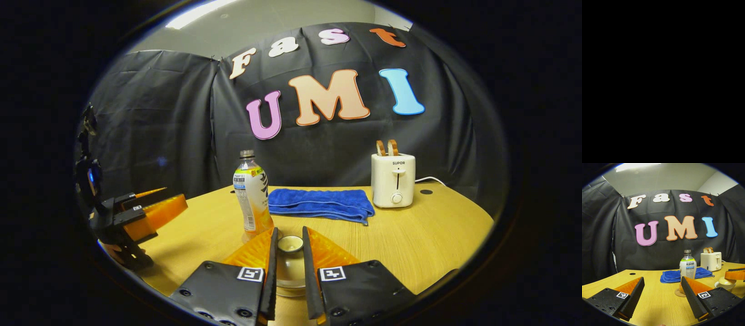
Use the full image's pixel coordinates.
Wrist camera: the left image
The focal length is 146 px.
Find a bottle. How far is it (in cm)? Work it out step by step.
Position in the image: (251, 197)
Endpoints: (236, 197), (268, 191)
Size in the image = √((268 - 236)² + (197 - 191)²) = 33 px
Actual size ≈ 5.7 cm
Distance = focal length × actual size / size in the image = 146 × 5.7 / 33 = 25.2 cm
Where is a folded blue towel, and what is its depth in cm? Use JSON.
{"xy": [318, 203], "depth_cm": 39.3}
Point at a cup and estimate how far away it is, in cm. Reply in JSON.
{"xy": [289, 275], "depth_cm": 8.6}
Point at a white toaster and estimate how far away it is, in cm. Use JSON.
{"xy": [393, 180], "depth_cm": 32.2}
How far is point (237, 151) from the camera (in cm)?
96.6
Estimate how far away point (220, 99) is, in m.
1.03
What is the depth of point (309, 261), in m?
0.08
